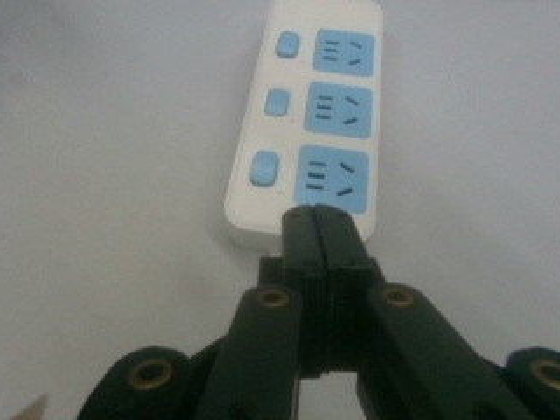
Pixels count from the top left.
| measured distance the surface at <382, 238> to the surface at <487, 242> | 5.7 centimeters |
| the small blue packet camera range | Small blue packet not found |
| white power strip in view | 1 |
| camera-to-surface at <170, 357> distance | 6.0 centimeters |
